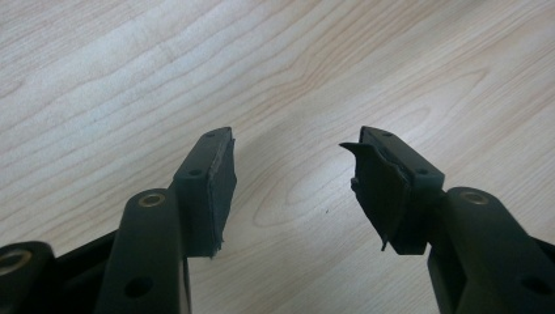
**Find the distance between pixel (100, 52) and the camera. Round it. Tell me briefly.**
The distance from the camera to pixel (100, 52) is 15 centimeters.

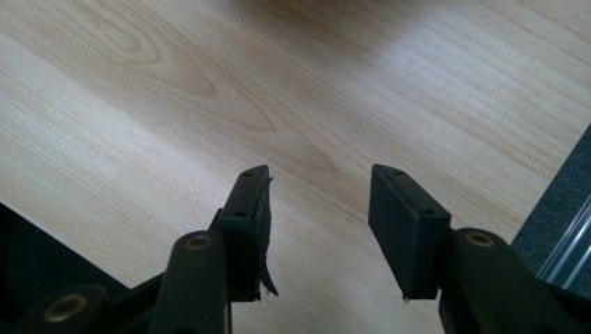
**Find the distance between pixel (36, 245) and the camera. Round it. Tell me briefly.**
The distance from the camera to pixel (36, 245) is 17 centimeters.

